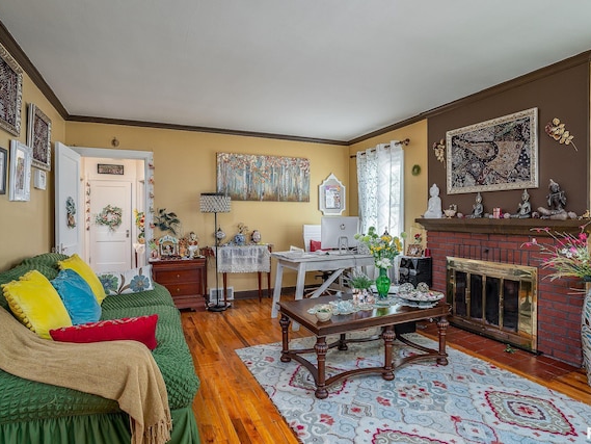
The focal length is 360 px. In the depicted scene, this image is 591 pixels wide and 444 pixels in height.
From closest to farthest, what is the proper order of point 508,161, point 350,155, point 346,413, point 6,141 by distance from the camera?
1. point 346,413
2. point 6,141
3. point 508,161
4. point 350,155

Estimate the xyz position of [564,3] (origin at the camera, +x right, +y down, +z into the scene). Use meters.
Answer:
(1.63, -1.32, 2.15)

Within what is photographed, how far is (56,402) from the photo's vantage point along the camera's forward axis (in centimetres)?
149

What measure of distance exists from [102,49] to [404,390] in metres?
3.37

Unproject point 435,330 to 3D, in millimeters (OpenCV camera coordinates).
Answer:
(1508, 1160, 3844)

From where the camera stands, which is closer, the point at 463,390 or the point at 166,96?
the point at 463,390

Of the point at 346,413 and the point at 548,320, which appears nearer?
the point at 346,413

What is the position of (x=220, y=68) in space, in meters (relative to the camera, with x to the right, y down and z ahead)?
(-0.65, -1.33, 3.15)

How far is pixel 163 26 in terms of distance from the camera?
97.0 inches

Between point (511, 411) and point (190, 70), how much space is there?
352cm

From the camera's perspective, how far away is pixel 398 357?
305 centimetres

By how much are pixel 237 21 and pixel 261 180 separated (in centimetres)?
330

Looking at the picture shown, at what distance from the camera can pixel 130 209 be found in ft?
22.2

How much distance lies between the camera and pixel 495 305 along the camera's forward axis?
3.54 meters

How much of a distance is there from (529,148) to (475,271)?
1326 millimetres

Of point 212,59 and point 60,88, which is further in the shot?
point 60,88

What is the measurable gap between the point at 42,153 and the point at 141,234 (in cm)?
327

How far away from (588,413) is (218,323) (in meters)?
3.39

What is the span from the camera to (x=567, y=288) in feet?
9.61

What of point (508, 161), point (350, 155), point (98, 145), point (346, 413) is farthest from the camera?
point (350, 155)

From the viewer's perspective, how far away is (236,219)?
550cm

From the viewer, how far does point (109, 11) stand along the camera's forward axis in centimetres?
229

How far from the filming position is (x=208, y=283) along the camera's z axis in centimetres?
534
